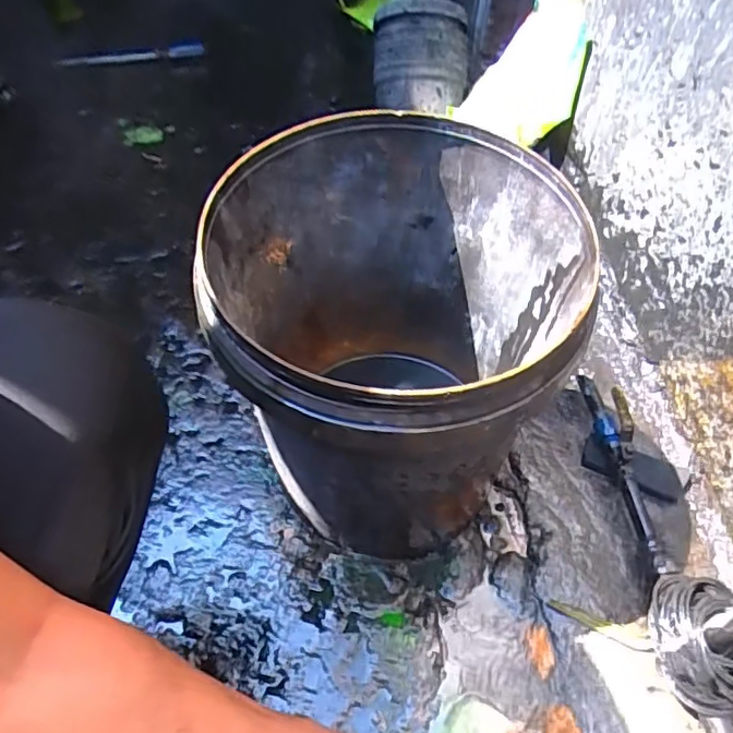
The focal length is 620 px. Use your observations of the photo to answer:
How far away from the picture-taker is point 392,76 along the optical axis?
1.015 m

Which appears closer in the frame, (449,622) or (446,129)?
(446,129)

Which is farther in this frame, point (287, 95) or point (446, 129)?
point (287, 95)

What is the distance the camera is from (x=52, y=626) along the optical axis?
1.002ft

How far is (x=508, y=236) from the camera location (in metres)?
0.589

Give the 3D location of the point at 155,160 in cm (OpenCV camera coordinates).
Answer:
(-33.7, -32.9, 103.0)

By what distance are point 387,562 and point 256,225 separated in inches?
14.98

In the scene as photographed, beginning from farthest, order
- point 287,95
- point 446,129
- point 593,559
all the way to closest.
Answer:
point 287,95
point 593,559
point 446,129

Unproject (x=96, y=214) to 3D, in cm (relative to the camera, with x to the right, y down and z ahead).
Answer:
(-41.0, -23.1, 98.2)

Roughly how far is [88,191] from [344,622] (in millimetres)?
770

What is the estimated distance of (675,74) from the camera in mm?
690

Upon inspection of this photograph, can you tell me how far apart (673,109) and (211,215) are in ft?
1.781

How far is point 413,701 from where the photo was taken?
1.977 feet

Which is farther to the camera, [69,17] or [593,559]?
[69,17]

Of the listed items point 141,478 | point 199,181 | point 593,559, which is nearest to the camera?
point 141,478

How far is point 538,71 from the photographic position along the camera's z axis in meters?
0.925

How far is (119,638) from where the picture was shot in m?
0.331

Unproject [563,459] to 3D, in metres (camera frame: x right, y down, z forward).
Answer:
(0.241, 0.114, 0.744)

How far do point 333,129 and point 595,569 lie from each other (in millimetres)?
527

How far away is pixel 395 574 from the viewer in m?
0.671

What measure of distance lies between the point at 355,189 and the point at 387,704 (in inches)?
19.88

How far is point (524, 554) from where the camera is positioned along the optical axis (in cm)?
70.9

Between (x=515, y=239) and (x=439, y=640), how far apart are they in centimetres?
41.5
